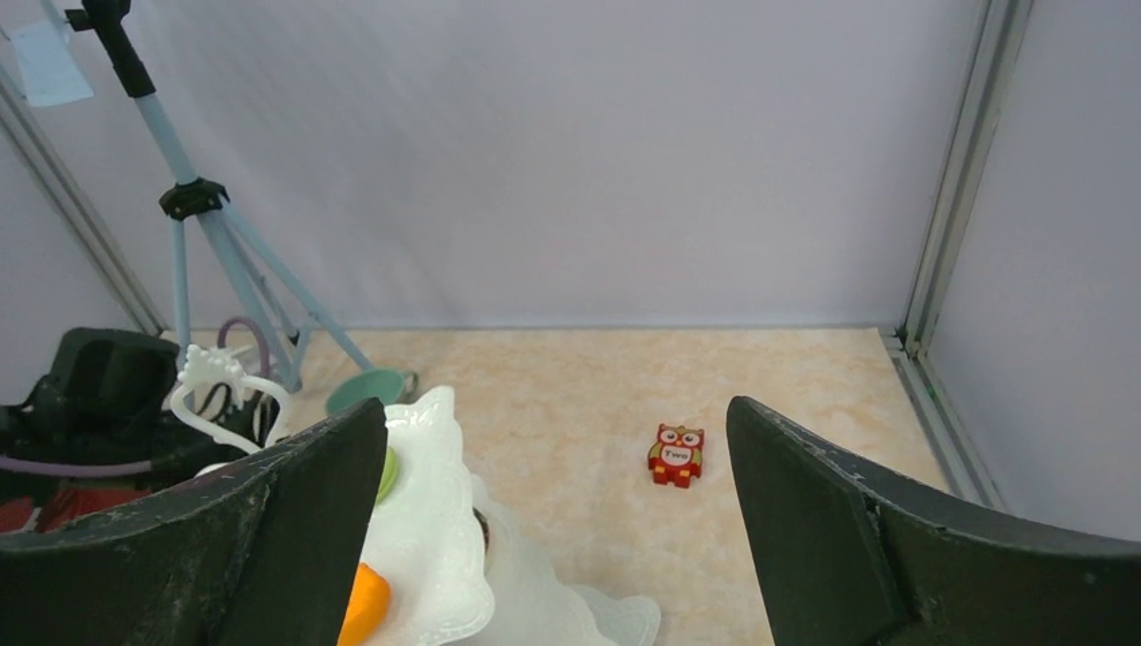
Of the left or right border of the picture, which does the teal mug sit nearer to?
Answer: Left
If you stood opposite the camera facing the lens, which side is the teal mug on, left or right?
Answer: Right
